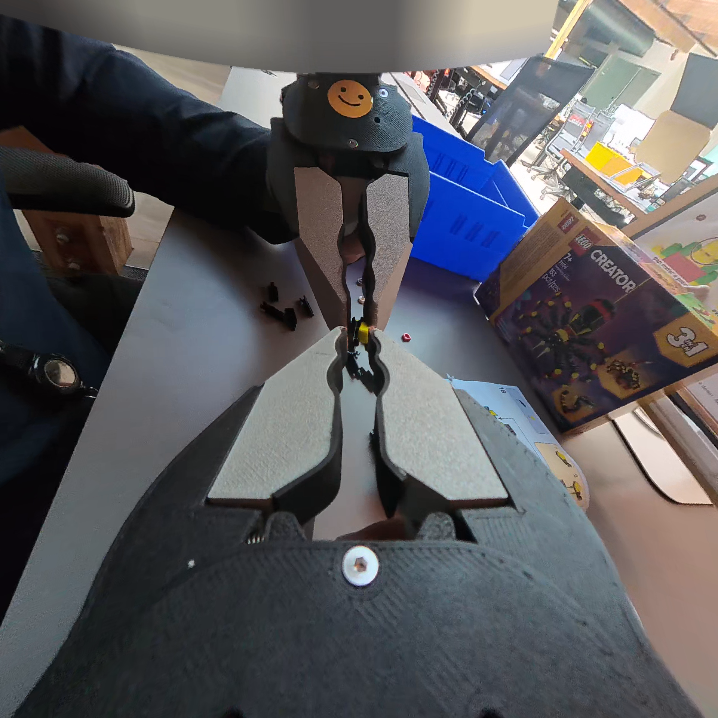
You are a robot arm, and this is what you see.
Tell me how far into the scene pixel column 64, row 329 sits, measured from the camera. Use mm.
I'd say 237 millimetres.
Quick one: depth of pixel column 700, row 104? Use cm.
I'd estimate 137.7 centimetres.
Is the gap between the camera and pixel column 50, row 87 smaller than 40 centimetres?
Yep.
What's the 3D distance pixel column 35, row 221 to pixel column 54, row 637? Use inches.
Best guess: 45.8 inches.
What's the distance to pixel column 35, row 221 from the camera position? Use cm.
83.5 centimetres or so.
